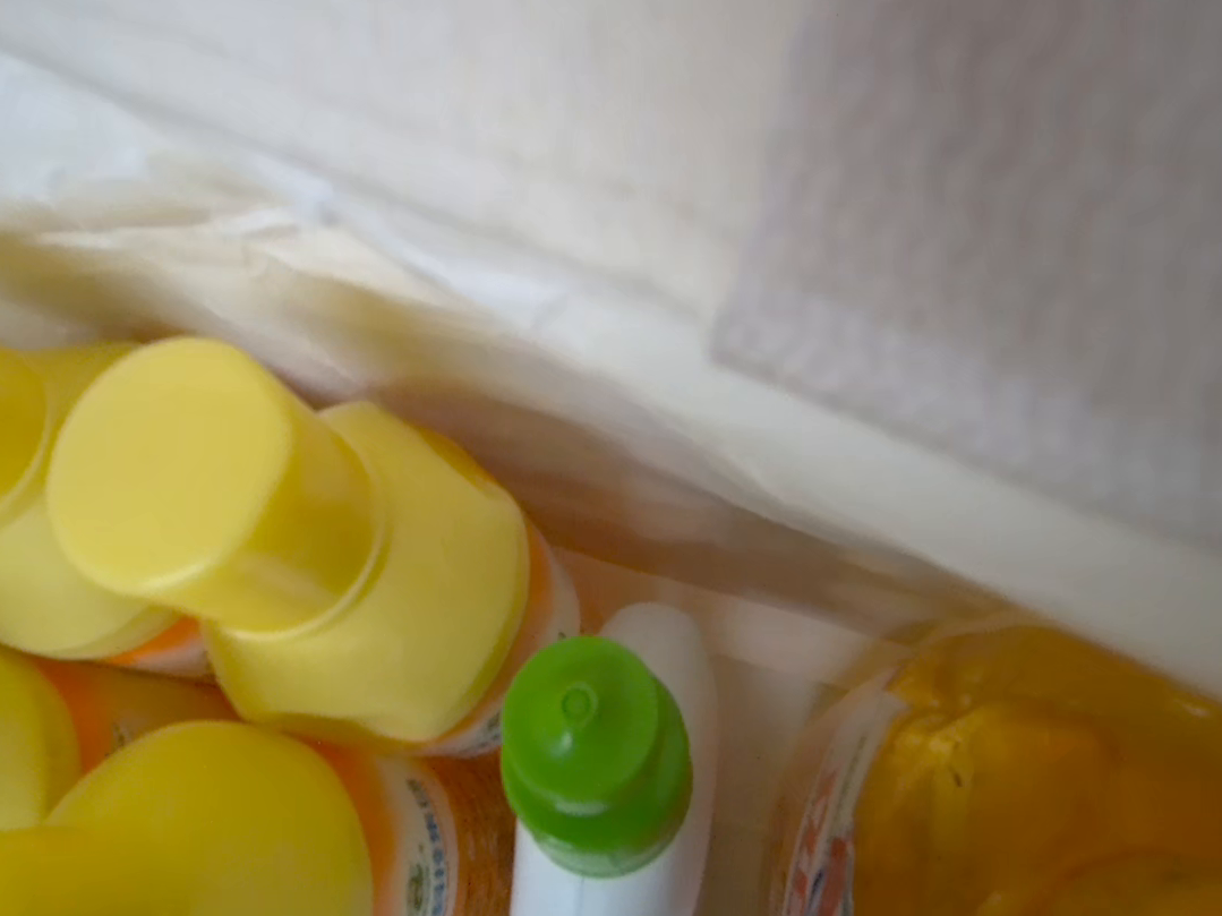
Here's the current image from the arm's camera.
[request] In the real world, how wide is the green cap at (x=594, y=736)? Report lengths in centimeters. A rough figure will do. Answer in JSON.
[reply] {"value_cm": 3}
